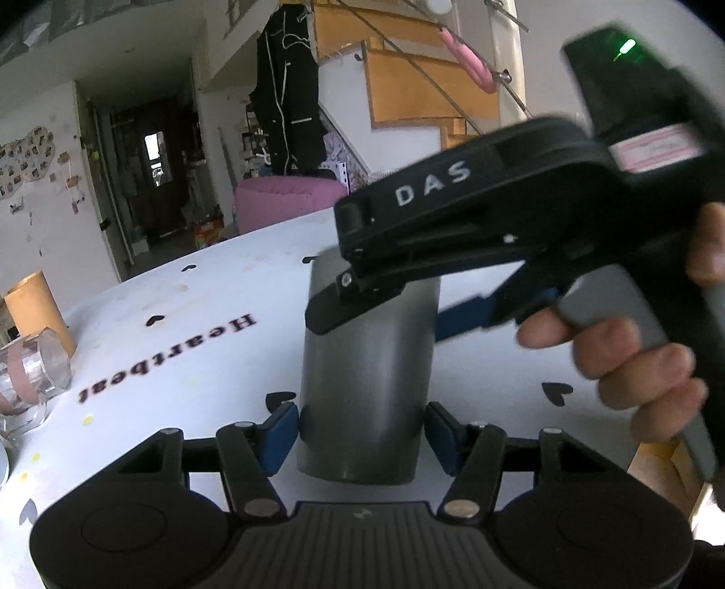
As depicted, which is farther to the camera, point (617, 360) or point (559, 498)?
point (617, 360)

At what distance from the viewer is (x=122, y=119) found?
2749 mm

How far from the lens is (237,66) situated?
1416mm

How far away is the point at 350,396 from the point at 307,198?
86.7cm

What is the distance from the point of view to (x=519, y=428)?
197 millimetres

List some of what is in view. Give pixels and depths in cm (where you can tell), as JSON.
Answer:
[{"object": "orange cup", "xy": [36, 304]}, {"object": "dark grey cup", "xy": [369, 376], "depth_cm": 12.6}]

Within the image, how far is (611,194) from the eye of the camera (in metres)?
0.07

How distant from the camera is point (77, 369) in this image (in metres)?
0.29

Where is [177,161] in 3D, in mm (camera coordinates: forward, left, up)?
(3446, 2340, 2160)

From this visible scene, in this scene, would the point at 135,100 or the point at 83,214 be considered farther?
the point at 135,100

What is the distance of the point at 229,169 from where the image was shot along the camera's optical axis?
227.5 cm

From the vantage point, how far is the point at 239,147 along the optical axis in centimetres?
212.2

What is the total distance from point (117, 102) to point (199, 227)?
81.07 inches

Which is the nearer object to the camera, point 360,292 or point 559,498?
point 559,498

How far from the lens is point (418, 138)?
0.65 metres

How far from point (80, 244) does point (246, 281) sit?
2.54 metres

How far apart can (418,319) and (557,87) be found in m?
1.16

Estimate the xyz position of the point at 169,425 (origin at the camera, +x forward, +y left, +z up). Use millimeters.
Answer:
(223, 147, -73)
